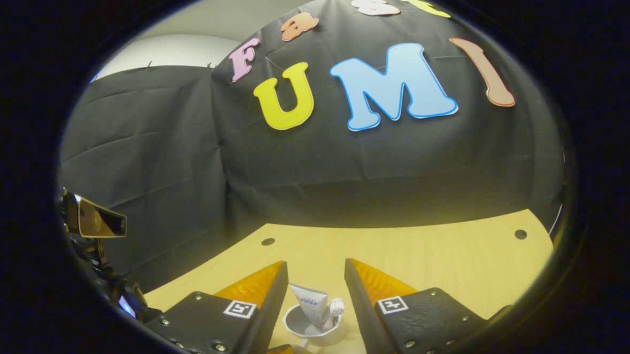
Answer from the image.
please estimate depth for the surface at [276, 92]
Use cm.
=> 70.4 centimeters
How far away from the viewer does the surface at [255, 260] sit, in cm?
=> 49.4 centimeters
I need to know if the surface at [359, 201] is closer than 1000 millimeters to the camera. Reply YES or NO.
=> YES
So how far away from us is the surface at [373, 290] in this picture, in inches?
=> 3.2 inches
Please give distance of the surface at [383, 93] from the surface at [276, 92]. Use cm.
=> 49.0 centimeters
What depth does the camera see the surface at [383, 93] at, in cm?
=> 45.4 centimeters
